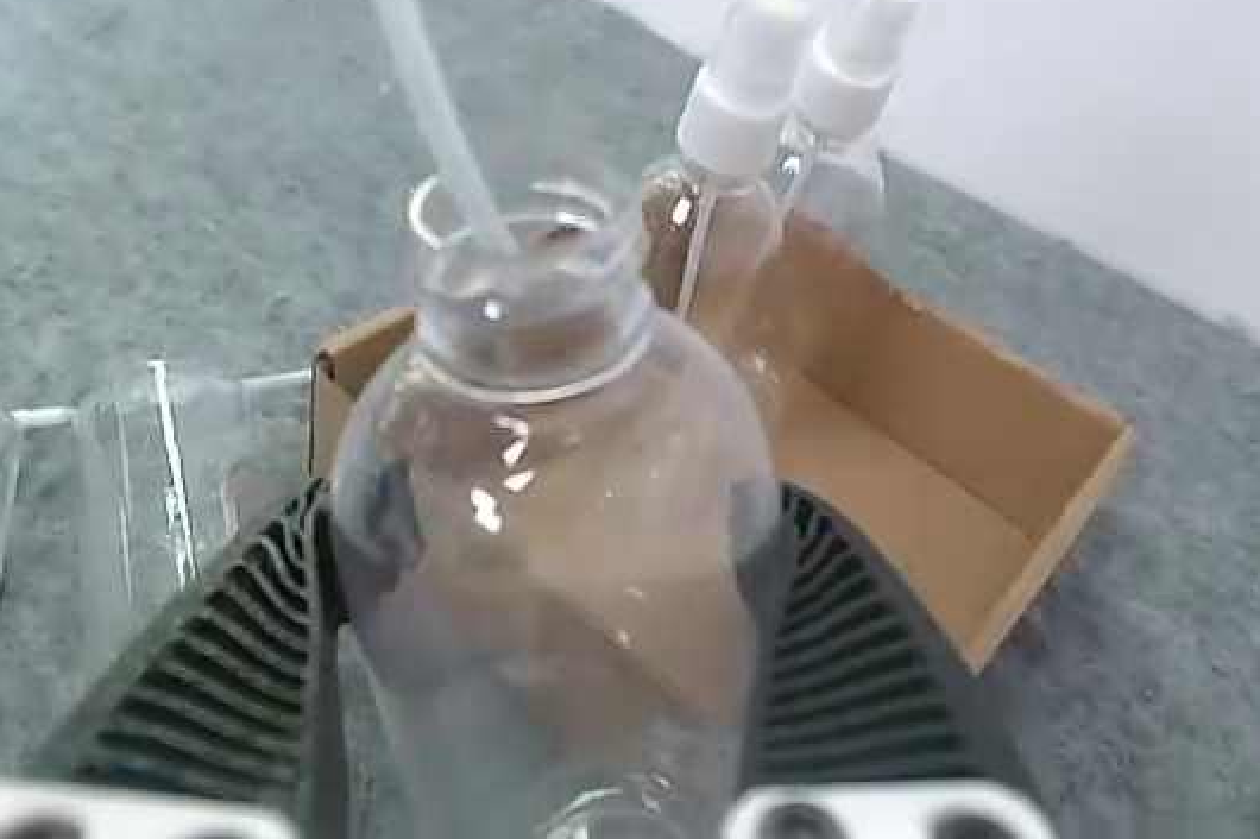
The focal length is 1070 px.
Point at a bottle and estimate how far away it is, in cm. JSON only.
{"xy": [557, 524], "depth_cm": 9.6}
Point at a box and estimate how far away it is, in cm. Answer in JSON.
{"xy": [959, 457], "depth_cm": 32.6}
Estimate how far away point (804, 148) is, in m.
0.274
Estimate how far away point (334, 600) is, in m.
0.107
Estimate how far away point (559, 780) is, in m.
0.105
